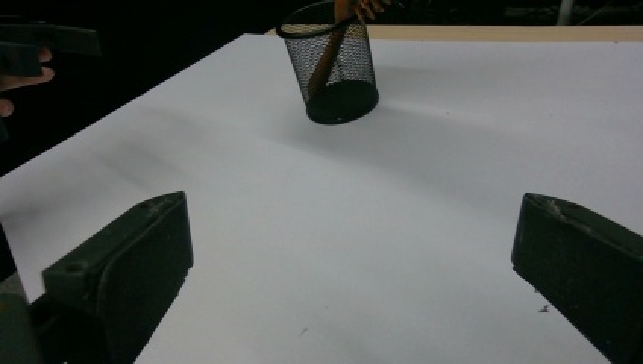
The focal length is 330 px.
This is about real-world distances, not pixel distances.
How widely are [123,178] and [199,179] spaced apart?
11.4cm

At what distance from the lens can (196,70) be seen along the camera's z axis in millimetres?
593

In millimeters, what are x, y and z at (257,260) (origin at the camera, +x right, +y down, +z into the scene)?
(-47, 58, 244)

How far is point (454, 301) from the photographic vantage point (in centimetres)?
18.5

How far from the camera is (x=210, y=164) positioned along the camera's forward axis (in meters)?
0.36

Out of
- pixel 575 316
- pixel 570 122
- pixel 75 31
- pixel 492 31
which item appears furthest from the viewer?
pixel 492 31

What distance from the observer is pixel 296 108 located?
0.40 metres

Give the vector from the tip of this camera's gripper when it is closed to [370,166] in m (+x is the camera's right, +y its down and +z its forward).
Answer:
(0.034, -0.020, 0.173)

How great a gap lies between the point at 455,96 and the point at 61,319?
0.34 metres

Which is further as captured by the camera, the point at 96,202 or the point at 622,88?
the point at 96,202

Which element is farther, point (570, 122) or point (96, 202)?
point (96, 202)

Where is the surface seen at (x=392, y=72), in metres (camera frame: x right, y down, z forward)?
(0.085, -0.132, 0.396)

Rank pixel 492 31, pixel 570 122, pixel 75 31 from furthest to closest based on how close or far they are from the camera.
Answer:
1. pixel 492 31
2. pixel 75 31
3. pixel 570 122

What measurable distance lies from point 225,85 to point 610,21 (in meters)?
1.88

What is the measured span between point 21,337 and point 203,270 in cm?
21.5

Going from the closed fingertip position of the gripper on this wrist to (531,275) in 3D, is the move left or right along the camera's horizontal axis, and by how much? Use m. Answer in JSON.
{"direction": "right", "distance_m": 0.044}

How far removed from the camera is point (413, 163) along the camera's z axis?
10.79 inches

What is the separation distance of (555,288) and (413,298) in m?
0.12

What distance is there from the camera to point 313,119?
361 mm

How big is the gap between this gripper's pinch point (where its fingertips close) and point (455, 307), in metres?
0.12

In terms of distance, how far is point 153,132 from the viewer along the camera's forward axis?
45.2 centimetres

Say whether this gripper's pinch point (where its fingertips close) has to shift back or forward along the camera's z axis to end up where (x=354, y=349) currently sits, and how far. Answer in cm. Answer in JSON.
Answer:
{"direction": "forward", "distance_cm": 6.9}

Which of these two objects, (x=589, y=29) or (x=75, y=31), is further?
(x=589, y=29)

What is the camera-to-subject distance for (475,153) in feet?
0.86

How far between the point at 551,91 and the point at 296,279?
275mm

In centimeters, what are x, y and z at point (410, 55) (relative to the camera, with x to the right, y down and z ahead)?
(11.3, -15.9, 41.6)

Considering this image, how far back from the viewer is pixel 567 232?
0.07 m
